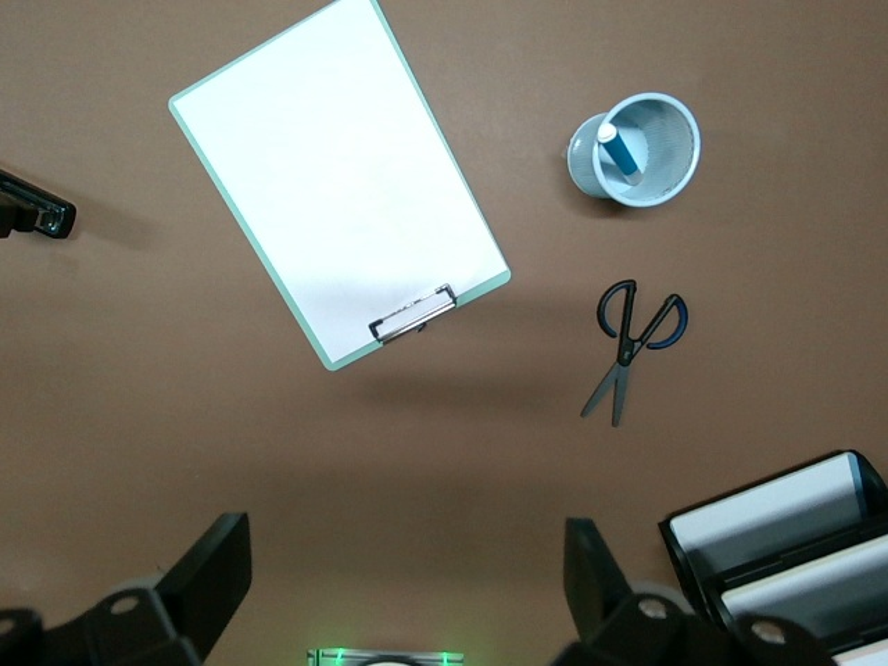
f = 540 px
### Specify the displacement of the fingertips to the blue marker, resolved along the gripper's left-right, up-down and forward-back axes.
The blue marker is 139 millimeters to the right, 183 millimeters up and 276 millimeters forward.

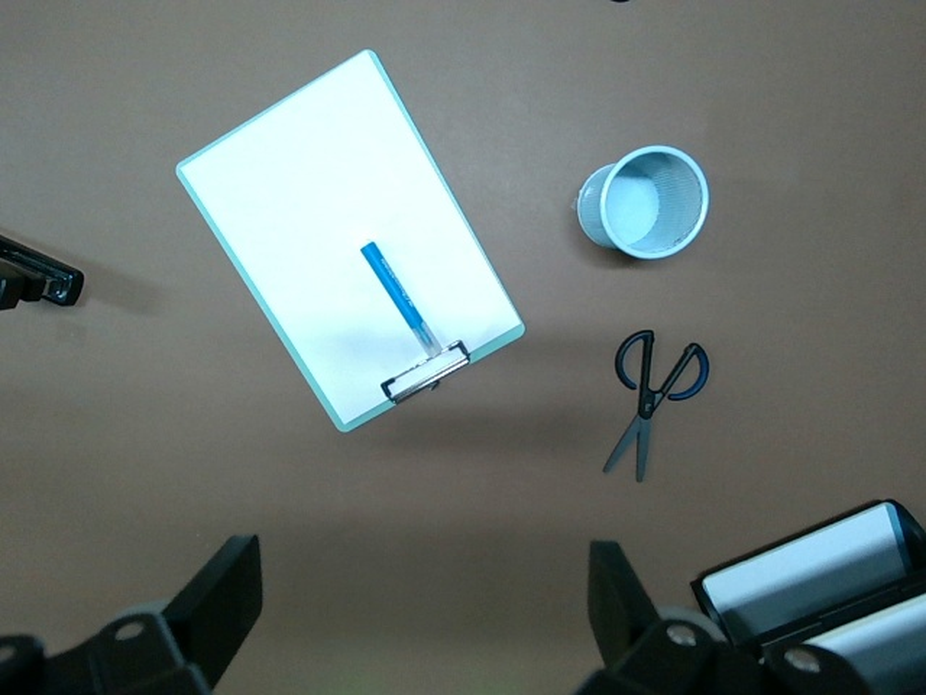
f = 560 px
### Specify the displacement of the fingertips to the blue marker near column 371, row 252, resolved along the gripper's left-right, up-down and forward-back axes.
The blue marker is 77 millimeters to the left, 109 millimeters up and 389 millimeters forward.

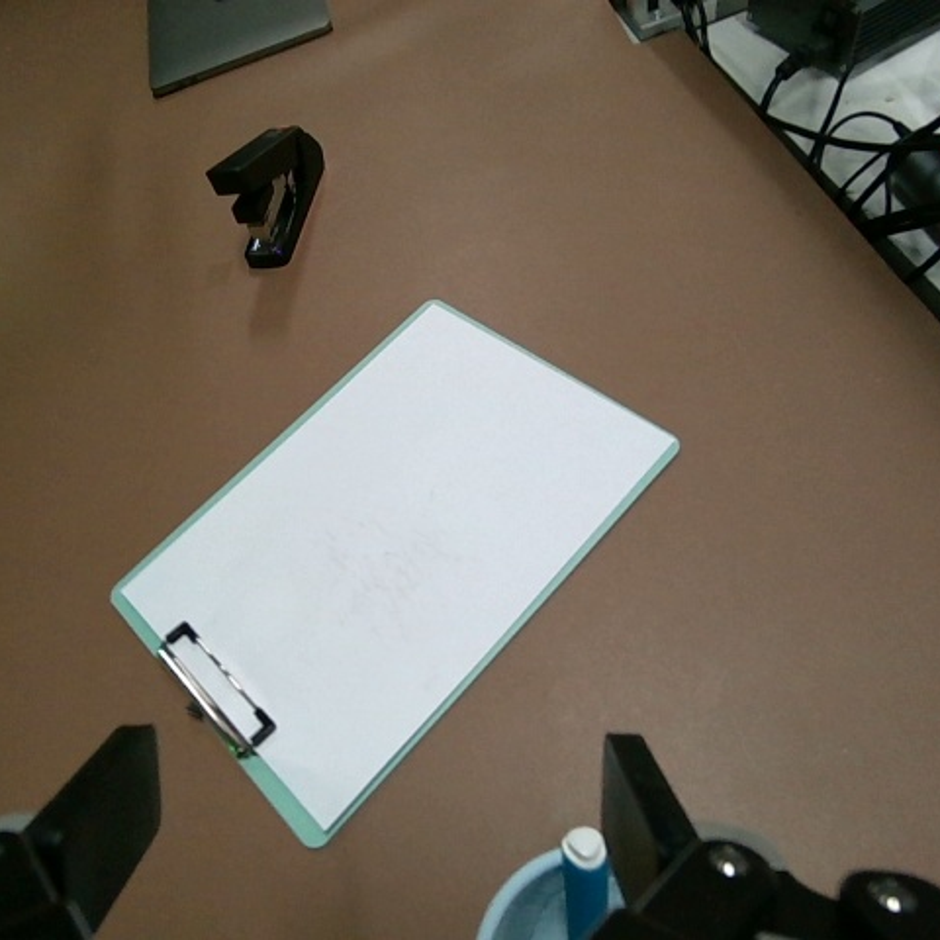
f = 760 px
### Specify the displacement of the fingertips to the blue marker, resolved along the gripper's left-right, up-down and forward-back axes.
The blue marker is 59 millimeters to the right, 74 millimeters down and 76 millimeters forward.

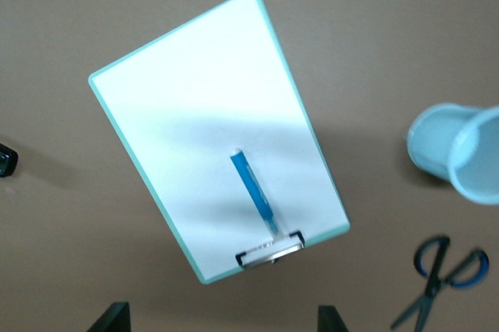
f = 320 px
### Specify the displacement of the fingertips to the clipboard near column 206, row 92, resolved along the gripper's left-right, up-down and forward-back axes.
The clipboard is 36 millimeters to the left, 157 millimeters up and 235 millimeters forward.

